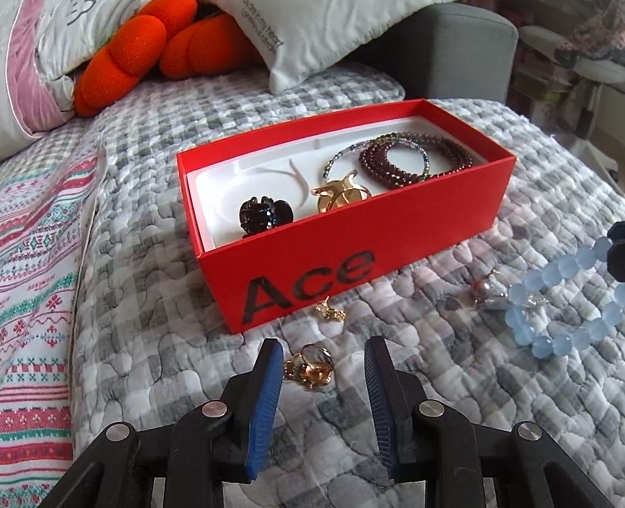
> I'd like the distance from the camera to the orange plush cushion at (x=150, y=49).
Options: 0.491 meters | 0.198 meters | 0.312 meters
0.491 meters
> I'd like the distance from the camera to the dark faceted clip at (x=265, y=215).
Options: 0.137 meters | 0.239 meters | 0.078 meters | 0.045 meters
0.137 meters
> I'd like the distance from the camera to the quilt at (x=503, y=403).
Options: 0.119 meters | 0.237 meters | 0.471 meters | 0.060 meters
0.119 meters
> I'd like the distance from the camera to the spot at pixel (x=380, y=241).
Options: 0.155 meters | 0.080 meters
0.155 meters
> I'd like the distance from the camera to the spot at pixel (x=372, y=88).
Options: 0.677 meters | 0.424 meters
0.424 meters
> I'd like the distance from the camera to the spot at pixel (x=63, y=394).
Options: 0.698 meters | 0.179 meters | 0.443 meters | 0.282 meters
0.179 meters
